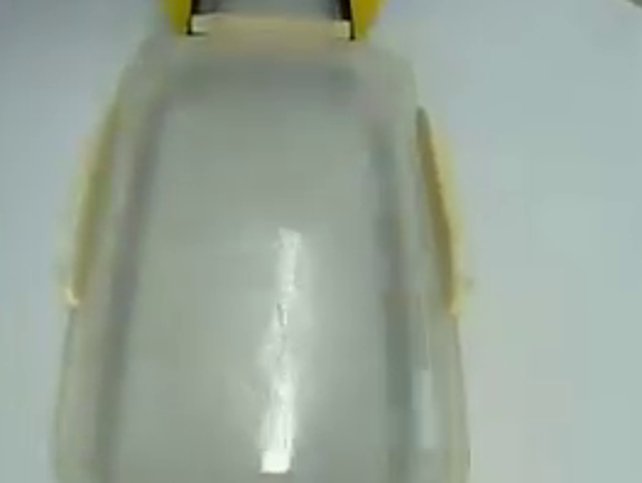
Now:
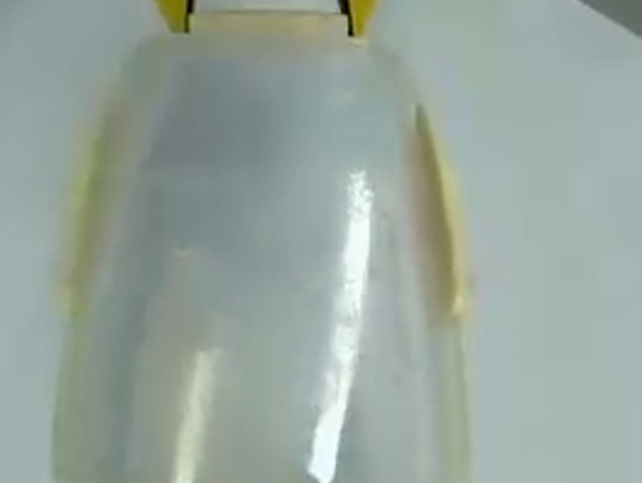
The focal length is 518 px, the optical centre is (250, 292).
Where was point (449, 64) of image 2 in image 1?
[537, 224]
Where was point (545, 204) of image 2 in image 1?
out of view
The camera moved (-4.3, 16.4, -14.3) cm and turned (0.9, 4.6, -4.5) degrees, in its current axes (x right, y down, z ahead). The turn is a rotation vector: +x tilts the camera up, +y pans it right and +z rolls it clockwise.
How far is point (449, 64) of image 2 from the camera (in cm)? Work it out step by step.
Match in image 1: (537, 224)
Lens distortion: too large to triangulate
Depth ≈ 36.3 cm
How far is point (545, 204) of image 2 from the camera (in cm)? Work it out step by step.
Match in image 1: out of view, so can't triangulate
Depth ≈ 31.6 cm
